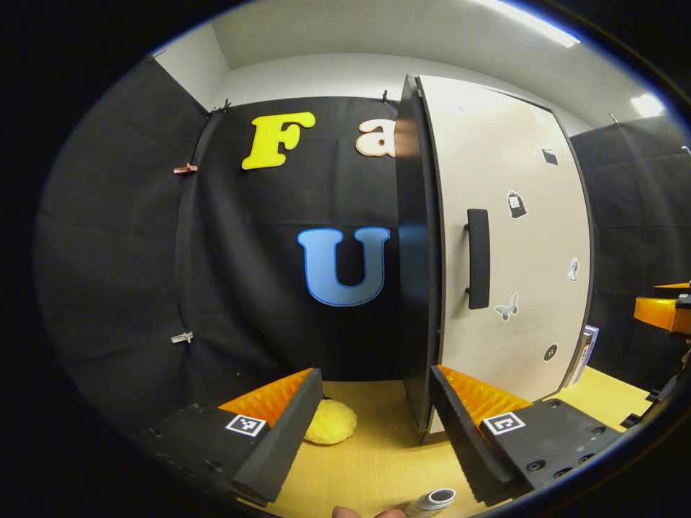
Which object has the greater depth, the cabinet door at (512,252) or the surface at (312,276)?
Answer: surface at (312,276)
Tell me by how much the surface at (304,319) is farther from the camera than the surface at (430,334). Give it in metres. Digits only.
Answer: 0.481
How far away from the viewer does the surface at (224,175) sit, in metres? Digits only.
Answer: 0.759
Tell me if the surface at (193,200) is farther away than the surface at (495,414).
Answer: yep
